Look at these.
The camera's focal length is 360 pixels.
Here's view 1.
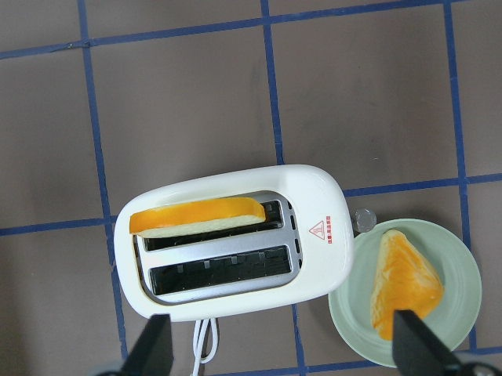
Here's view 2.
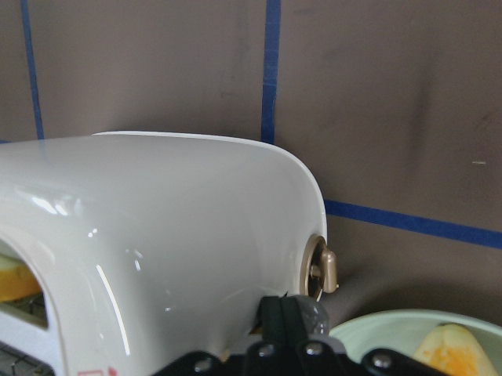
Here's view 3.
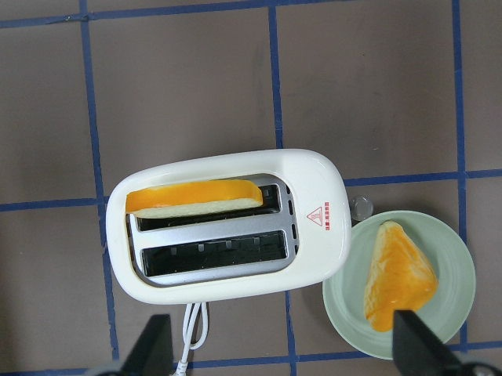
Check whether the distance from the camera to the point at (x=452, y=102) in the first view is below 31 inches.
yes
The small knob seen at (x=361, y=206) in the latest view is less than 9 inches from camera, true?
no
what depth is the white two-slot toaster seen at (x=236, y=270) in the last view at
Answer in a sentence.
It's about 12.8 inches away.
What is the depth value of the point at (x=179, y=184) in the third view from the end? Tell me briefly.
Depth: 13.4 inches.
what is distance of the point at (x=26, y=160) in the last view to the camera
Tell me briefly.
Roughly 18.9 inches from the viewpoint.
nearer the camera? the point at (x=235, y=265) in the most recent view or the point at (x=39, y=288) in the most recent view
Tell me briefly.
Closer: the point at (x=235, y=265) in the most recent view
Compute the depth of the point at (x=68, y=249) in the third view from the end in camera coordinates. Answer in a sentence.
It's roughly 19.6 inches from the lens.
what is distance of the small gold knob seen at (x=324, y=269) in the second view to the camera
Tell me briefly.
About 7.7 inches from the camera.
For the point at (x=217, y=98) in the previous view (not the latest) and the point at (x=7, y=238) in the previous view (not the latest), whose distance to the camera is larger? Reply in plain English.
Farther: the point at (x=217, y=98) in the previous view (not the latest)
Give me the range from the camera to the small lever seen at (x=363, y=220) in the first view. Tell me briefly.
Roughly 13.7 inches from the viewpoint.
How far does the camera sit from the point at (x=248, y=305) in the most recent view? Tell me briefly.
Maybe 19.4 inches.
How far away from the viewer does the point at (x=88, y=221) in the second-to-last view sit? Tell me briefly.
Maybe 4.5 inches.
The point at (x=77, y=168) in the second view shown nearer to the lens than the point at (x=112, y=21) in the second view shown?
yes
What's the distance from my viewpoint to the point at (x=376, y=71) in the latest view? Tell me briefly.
18.4 inches.
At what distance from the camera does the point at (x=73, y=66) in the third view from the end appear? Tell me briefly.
Somewhere near 19.0 inches.
